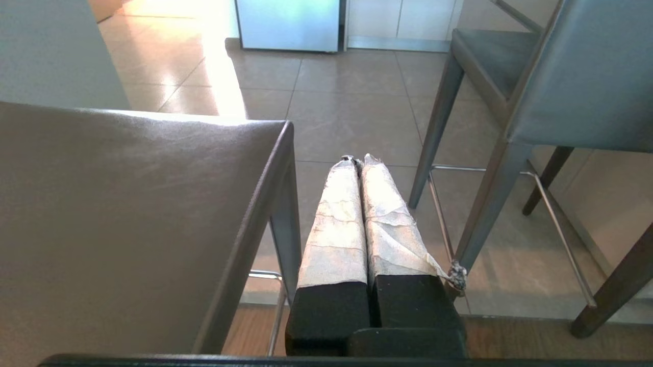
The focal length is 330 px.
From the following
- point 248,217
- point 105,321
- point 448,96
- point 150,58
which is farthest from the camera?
point 150,58

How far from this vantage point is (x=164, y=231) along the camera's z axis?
278 mm

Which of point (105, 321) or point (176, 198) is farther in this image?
point (176, 198)

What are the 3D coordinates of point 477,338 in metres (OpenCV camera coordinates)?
(0.359, 0.361, 0.785)

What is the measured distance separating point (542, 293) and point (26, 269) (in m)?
1.036

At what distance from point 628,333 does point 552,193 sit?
0.455 metres

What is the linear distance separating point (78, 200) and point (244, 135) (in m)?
0.171

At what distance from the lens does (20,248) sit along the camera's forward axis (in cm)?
26.3

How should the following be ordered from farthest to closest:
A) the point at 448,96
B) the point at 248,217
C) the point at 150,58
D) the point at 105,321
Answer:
the point at 150,58, the point at 448,96, the point at 248,217, the point at 105,321

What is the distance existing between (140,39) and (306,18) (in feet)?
3.758

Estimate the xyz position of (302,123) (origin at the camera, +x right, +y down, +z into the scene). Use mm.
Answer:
(-109, -286, 1482)

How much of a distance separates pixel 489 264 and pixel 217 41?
6.889ft

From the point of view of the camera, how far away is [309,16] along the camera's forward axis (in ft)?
6.349

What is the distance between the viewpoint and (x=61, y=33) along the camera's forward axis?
854 mm

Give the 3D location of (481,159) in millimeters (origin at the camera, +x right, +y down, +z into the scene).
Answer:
(621, -110, 1331)

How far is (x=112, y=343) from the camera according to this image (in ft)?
0.686

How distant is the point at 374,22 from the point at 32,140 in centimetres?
204.7

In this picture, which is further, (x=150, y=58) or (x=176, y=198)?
(x=150, y=58)

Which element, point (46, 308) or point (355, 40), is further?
point (355, 40)

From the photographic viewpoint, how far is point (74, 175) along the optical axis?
328mm

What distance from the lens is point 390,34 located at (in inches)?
82.96

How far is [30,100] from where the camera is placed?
78.3 cm

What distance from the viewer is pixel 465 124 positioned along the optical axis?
59.60 inches
